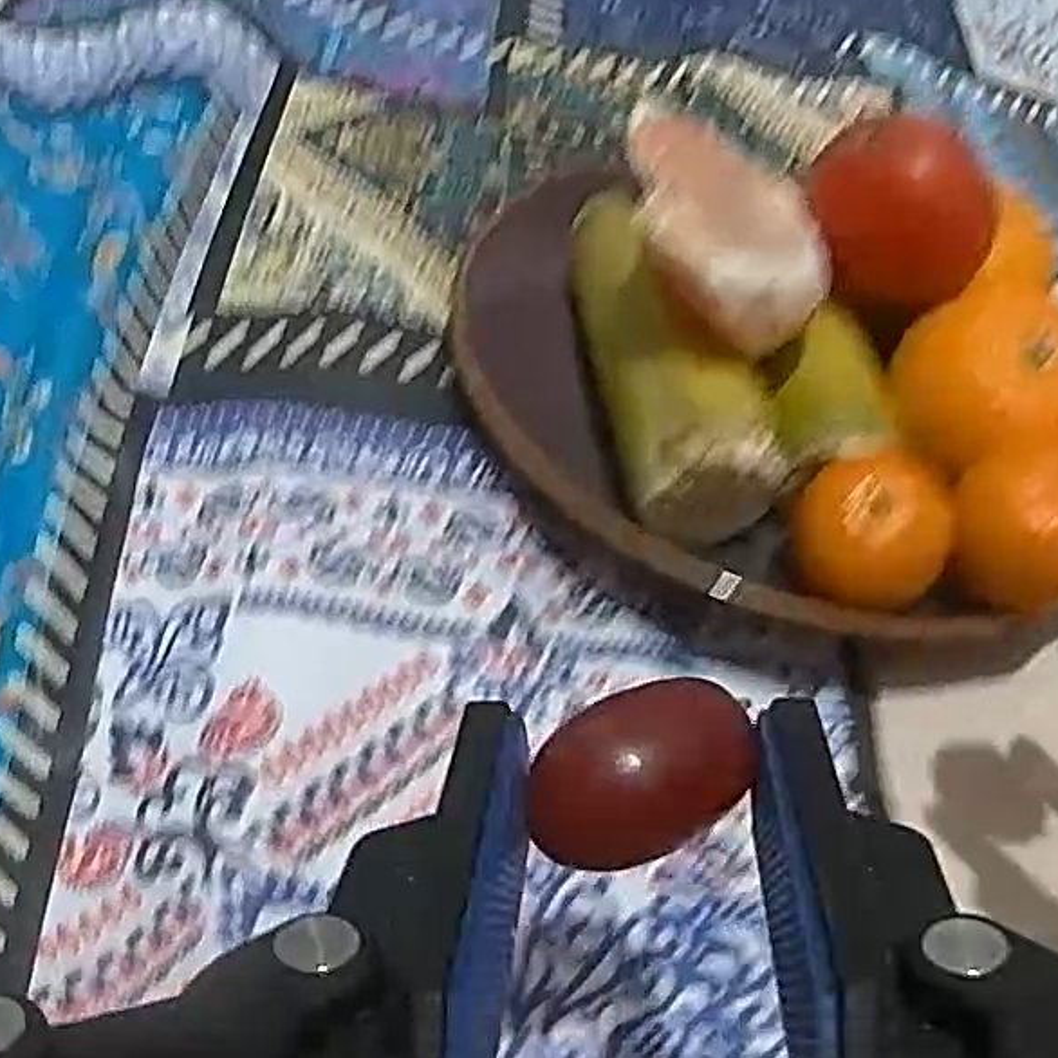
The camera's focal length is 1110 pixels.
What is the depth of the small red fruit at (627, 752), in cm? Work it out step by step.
True size ≈ 1.9 cm
Edge pixels: (601, 698), (676, 849)
Size in the image = √((676 - 601)² + (849 - 698)²) = 169 px
Distance from the camera = focal length · true size / size in the image = 1110 · 1.9 / 169 = 12.5 cm
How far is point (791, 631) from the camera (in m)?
0.250
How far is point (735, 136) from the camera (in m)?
0.394
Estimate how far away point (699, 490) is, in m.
0.223
